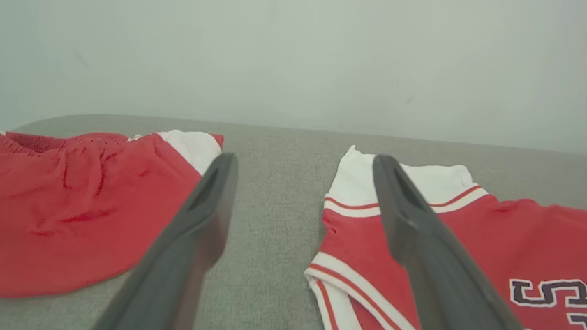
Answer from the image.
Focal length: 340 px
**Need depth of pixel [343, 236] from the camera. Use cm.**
25.8 cm

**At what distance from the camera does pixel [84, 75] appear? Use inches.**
22.5 in

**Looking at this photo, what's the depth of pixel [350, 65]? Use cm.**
59.1 cm

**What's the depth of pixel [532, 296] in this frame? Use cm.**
24.0 cm

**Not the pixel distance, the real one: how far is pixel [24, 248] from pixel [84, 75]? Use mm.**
453 mm

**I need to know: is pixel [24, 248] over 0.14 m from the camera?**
yes

